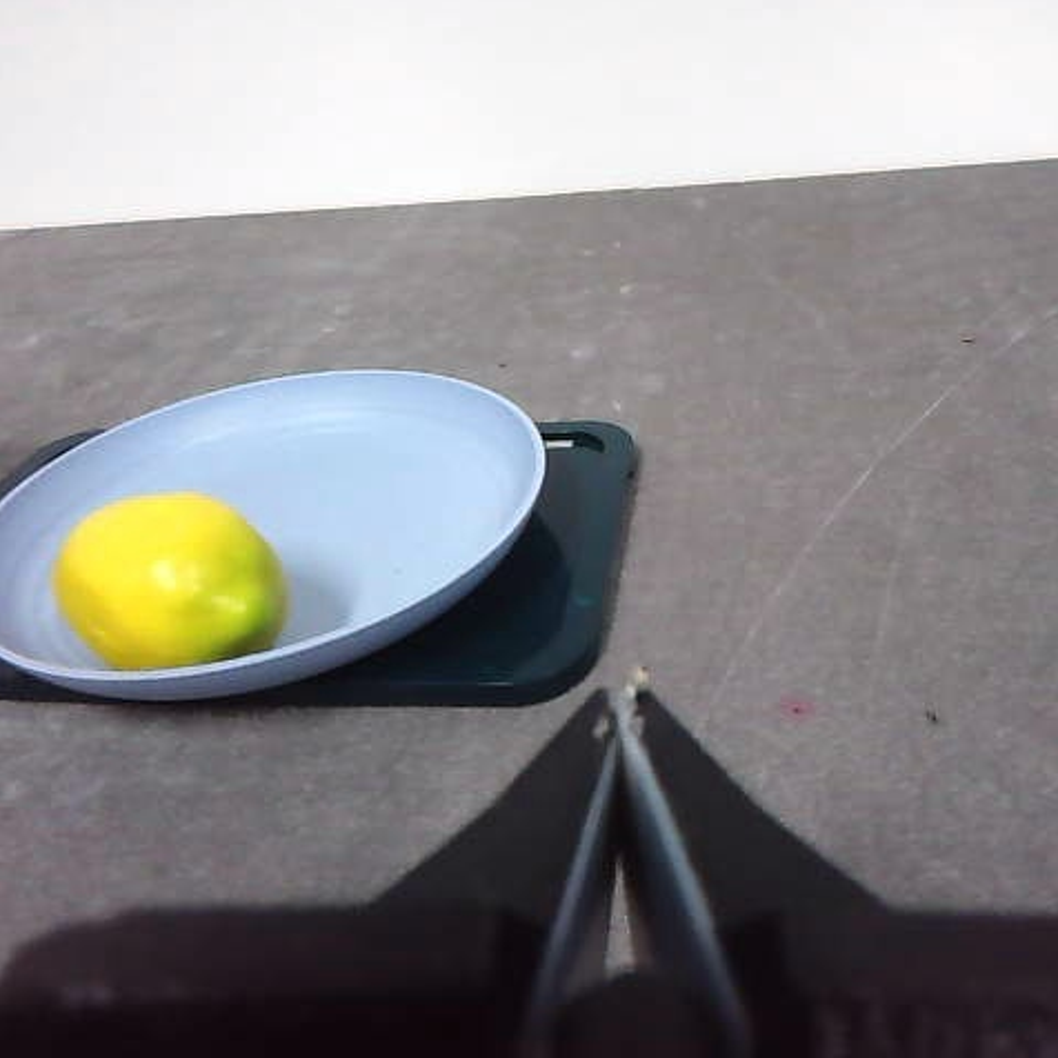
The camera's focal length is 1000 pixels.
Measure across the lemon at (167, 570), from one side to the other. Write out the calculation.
Actual span ≈ 5.2 cm
Edge pixels: (159, 494), (178, 664)
Apparent span = √((178 − 159)² + (664 − 494)²) = 171 px
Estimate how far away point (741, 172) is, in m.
0.71
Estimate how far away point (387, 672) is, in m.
0.31
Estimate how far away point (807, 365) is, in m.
0.47
